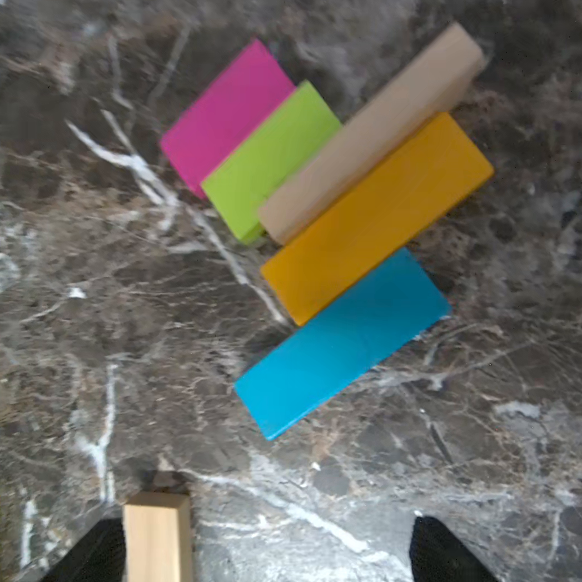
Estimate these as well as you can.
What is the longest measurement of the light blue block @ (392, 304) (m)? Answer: 0.089 m
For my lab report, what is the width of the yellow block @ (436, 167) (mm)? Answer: 29 mm
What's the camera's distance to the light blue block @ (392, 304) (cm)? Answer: 14.9 cm
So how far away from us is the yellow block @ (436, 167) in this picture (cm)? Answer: 14.3 cm
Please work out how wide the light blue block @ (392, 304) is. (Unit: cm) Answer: 2.9 cm
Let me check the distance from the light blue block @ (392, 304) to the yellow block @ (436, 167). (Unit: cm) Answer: 5.1 cm
